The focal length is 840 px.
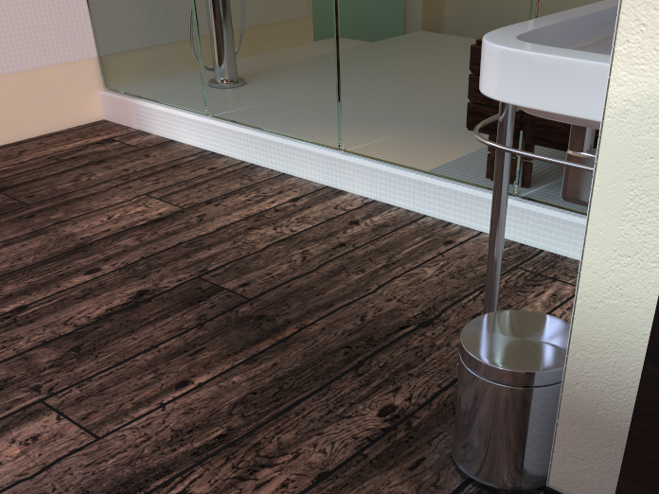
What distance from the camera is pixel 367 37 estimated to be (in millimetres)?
2618

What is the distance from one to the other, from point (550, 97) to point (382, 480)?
0.75 meters

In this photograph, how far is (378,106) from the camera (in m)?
2.69

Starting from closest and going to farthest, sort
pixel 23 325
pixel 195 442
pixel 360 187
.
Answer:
pixel 195 442, pixel 23 325, pixel 360 187

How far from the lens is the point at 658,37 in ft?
3.15

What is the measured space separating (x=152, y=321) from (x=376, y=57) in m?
1.09

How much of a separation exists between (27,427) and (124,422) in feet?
0.63

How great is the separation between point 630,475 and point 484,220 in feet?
5.94

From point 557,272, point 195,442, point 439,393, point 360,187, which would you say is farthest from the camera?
point 360,187

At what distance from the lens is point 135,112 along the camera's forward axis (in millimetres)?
3579

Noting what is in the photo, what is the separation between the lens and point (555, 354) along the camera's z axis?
1.38 m

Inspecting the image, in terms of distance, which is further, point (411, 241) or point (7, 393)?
point (411, 241)

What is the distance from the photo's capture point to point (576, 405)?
4.08ft

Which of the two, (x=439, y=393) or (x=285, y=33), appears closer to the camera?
(x=439, y=393)

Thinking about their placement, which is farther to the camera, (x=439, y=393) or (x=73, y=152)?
(x=73, y=152)

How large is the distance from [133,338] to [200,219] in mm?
736

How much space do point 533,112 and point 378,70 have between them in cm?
132

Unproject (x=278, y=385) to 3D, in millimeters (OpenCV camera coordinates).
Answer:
(-111, 303, 1827)

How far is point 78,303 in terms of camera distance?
2.21 m

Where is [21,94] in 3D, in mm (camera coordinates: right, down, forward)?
(-1212, -597, 3463)

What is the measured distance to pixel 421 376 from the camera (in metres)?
1.84

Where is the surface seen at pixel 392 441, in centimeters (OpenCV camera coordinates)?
(12, 39, 163)

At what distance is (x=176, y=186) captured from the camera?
2.98 meters
